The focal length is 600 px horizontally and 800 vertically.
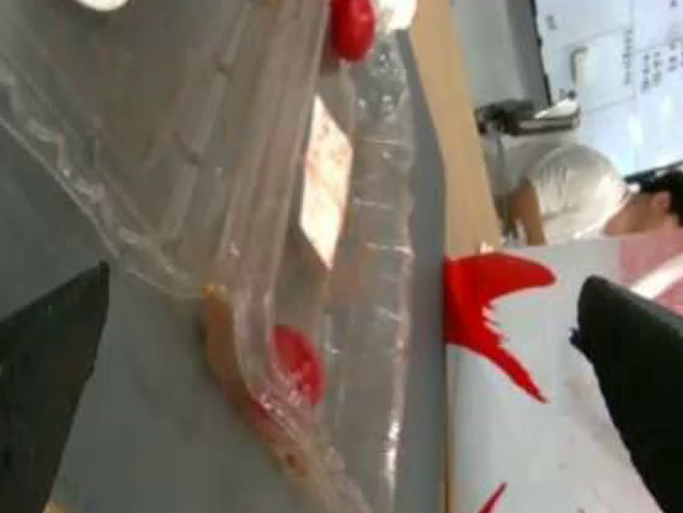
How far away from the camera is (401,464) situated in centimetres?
32.6

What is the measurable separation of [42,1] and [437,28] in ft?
1.715

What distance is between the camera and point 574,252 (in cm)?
44.4

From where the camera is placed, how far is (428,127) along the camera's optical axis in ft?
1.673

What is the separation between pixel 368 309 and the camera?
0.250m

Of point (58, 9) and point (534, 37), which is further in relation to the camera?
point (534, 37)

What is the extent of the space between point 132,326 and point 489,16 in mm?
3318

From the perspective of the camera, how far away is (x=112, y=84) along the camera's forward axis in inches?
6.06

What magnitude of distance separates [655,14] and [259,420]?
10.471 ft

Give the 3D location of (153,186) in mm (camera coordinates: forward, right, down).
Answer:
(164, -53, -15)

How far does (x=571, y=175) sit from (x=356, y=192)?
208.6 centimetres

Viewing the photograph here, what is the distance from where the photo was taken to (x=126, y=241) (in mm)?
151

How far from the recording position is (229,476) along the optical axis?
0.179 metres

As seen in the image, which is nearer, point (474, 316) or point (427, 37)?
point (474, 316)

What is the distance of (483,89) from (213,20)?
133.21 inches

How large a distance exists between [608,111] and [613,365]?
341.7cm

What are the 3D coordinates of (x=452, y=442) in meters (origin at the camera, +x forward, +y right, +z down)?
(0.421, 0.078, 0.099)

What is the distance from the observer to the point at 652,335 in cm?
10.4

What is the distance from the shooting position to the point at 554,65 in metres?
3.107

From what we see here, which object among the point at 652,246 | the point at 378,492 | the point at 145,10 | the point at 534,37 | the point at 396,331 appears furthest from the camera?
the point at 534,37

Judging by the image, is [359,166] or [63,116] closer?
[63,116]

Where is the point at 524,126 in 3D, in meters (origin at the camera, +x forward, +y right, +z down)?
(2.405, 0.716, -0.381)

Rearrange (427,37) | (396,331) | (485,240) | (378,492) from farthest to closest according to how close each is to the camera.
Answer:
(485,240) → (427,37) → (396,331) → (378,492)
